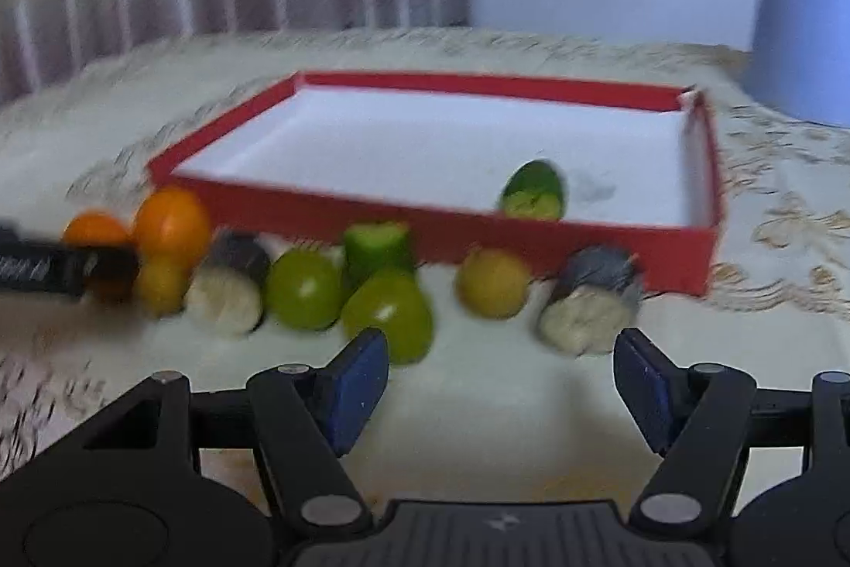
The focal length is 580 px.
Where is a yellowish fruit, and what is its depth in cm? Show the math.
Position in the image: (491, 281)
Opposite edges: (456, 277), (528, 289)
Apparent span = sqrt((528 - 456)^2 + (289 - 277)^2) = 73 px
Real span: about 2.9 cm
Depth = focal length * real span / apparent span = 580 * 2.9 / 73 = 23.0 cm
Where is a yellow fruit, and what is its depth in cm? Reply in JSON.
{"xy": [160, 285], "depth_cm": 22.3}
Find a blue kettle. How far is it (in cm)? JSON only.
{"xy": [831, 43], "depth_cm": 42.1}
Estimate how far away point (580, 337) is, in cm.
21.0
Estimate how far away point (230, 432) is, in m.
0.080
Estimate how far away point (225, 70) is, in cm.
60.1
